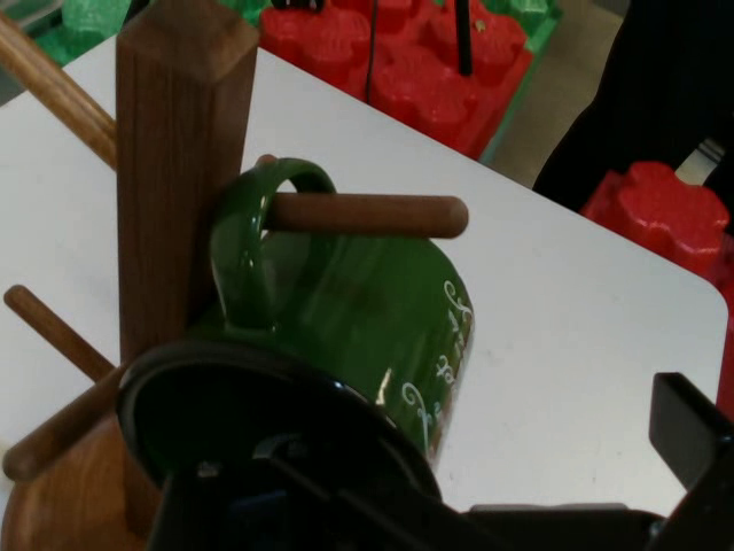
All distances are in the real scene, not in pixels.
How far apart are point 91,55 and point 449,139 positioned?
16.12 inches

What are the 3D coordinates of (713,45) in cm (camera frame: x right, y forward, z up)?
(39.0, 78.9, 25.9)

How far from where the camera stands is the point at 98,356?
10.71 inches

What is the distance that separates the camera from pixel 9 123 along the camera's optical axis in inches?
22.58

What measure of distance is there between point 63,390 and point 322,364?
1.110 ft

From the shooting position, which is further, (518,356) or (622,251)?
(622,251)

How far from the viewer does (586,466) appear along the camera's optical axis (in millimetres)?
499

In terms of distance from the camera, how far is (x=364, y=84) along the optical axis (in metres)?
0.899

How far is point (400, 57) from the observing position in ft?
2.950

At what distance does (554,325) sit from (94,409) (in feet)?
1.471

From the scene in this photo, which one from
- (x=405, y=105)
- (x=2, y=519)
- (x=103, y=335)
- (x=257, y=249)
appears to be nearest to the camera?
(x=257, y=249)

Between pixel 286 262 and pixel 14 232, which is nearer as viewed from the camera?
pixel 286 262

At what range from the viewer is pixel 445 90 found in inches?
34.36

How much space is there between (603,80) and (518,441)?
23.05 inches

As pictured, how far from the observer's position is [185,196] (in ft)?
0.544

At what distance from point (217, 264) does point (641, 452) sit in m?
0.446

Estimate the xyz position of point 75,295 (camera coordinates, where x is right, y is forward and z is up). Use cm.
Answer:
(-20.4, 48.7, -1.5)

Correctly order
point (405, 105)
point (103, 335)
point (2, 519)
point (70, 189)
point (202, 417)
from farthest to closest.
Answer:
point (405, 105)
point (70, 189)
point (103, 335)
point (2, 519)
point (202, 417)

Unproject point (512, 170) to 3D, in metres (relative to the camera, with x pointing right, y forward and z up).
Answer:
(0.313, 1.510, 0.227)

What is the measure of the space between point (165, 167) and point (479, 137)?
2.701ft

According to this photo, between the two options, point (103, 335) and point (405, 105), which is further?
point (405, 105)

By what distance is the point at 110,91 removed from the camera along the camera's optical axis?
628 millimetres

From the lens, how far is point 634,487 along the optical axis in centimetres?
49.7
